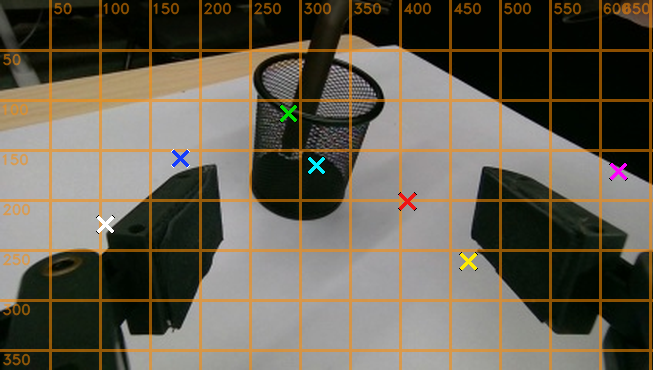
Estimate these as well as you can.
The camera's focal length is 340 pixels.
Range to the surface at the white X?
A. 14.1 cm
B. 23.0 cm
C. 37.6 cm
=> B.
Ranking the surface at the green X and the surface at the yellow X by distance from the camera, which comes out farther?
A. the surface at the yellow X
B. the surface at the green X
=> A.
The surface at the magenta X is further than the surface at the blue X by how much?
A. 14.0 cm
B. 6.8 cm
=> A.
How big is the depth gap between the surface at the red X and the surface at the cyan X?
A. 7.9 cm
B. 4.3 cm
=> A.
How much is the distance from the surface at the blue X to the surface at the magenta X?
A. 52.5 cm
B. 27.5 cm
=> A.
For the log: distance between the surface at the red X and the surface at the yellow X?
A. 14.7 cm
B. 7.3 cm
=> B.
